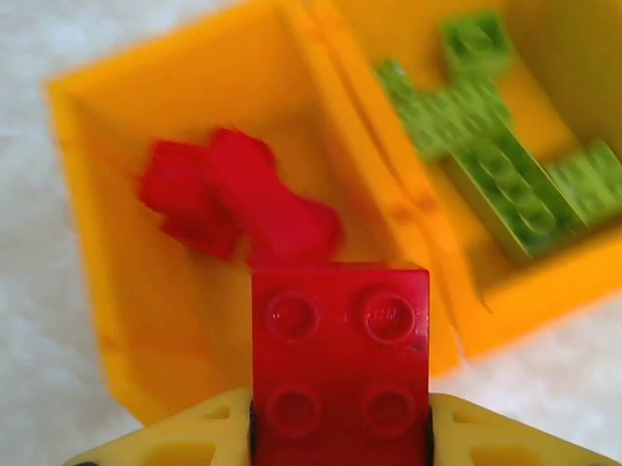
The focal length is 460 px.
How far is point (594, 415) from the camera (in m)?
0.203
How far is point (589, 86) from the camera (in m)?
0.213
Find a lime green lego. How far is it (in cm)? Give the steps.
Position in the image: (591, 176)
Edge pixels: (575, 152), (616, 214)
Span in the image = sqrt((616 - 575)^2 + (214 - 152)^2) = 74 px
Actual span: about 3.5 cm
Depth = focal length * actual span / span in the image = 460 * 3.5 / 74 = 21.8 cm
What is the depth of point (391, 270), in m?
0.078
